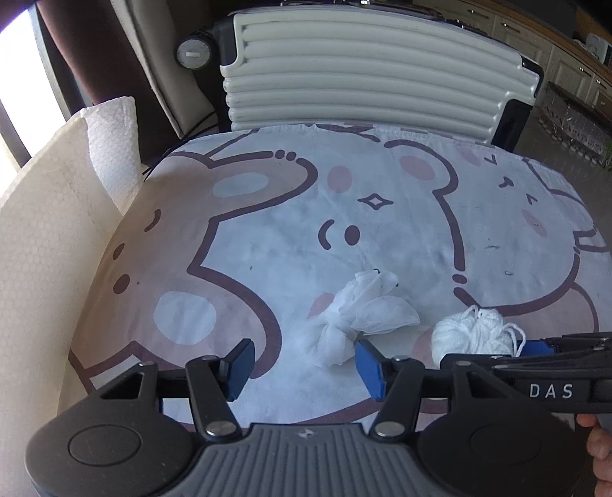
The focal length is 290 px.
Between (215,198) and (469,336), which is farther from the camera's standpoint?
(215,198)

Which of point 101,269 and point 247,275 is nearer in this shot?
point 247,275

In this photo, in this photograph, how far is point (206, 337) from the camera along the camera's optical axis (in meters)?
0.217

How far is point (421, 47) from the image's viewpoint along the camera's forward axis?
0.253 metres

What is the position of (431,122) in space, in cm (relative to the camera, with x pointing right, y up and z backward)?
(19.0, 23.5, -35.2)

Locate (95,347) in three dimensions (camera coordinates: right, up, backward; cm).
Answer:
(-20.6, -6.7, -21.9)

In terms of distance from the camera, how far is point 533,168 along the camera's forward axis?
0.333 metres

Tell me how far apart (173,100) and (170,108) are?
15mm

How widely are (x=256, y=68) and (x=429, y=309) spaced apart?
0.353m

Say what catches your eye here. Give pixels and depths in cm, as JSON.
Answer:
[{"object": "white yarn ball", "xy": [476, 335], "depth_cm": 16.8}, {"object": "ribbed cream suitcase", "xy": [367, 73], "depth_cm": 29.8}, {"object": "bear-print cloth", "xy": [268, 237], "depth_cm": 26.8}]

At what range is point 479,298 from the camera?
22.4 cm

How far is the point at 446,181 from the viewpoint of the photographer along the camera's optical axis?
0.309m

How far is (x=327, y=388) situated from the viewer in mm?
193

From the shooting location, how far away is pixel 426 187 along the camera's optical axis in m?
0.302

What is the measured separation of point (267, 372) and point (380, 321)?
0.291ft

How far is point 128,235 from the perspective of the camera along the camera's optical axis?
0.952ft

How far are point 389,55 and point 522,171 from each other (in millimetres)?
267

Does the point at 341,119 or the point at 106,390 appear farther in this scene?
the point at 341,119
